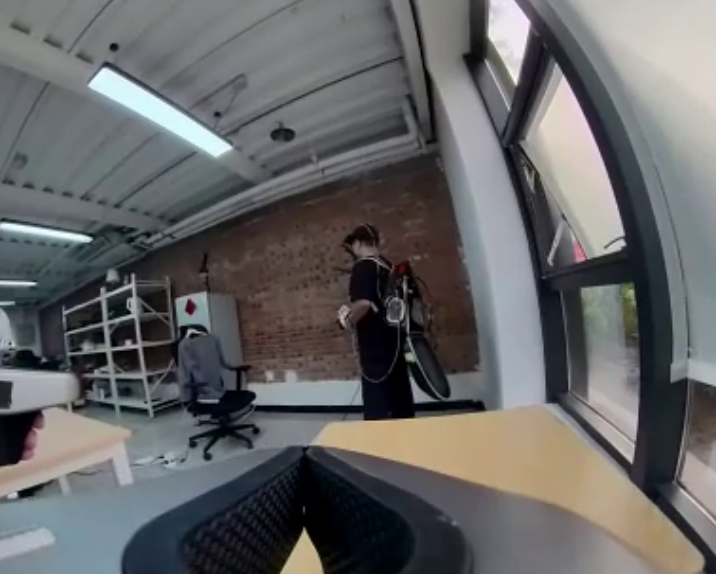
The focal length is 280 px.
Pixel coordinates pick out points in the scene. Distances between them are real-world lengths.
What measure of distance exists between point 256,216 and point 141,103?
212.7 cm

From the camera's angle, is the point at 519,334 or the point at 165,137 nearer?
the point at 519,334

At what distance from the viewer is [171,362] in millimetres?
3536

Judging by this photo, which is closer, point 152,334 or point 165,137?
point 165,137

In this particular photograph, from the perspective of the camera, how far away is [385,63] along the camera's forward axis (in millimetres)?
2026

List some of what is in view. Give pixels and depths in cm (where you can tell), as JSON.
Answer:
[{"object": "table", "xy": [529, 466], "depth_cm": 42.9}, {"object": "person", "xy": [375, 324]}]

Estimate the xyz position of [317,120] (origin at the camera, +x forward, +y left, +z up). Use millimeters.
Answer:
(2603, 348, 1641)

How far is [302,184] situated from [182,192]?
1.638 m

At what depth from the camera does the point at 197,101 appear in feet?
6.229

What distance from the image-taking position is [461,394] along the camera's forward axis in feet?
8.824

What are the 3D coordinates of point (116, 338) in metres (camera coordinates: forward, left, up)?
(3.717, 4.045, -0.820)

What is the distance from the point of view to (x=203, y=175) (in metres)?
2.999

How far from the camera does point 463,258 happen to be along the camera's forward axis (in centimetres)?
277.1

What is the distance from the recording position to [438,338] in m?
2.789

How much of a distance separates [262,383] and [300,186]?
2.440 meters

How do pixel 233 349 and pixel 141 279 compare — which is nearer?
pixel 233 349

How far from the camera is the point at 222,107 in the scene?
2.059 m

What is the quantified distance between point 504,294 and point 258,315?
2.743 meters
